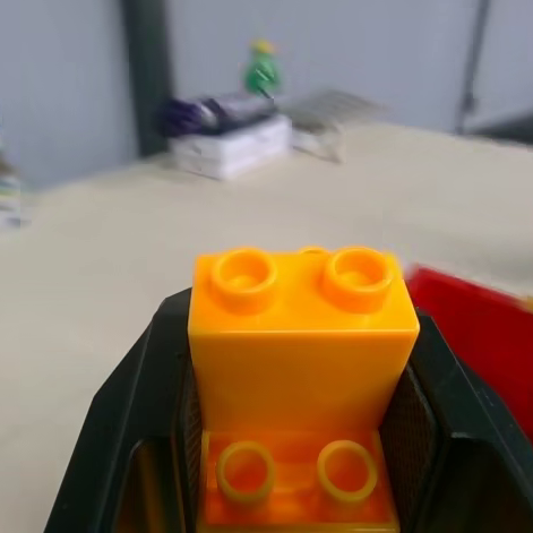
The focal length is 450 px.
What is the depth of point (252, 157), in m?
0.667
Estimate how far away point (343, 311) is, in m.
0.067
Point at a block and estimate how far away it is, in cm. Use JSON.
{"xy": [301, 335], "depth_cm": 6.5}
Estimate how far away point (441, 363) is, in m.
0.068
